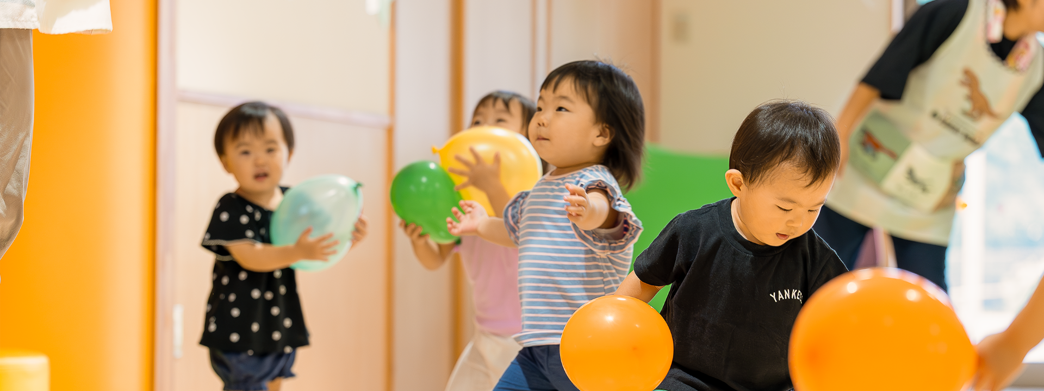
the green balloon at (425, 198) width across: 0.12 m
the mint green balloon at (318, 215) width, estimated: 0.16 m
the yellow balloon at (486, 147) breadth: 0.21 m
direct distance the mint green balloon at (318, 215)–the blue and white striped shirt at (565, 252): 0.53 m
which nearer the mint green balloon at (318, 215) or the blue and white striped shirt: The blue and white striped shirt
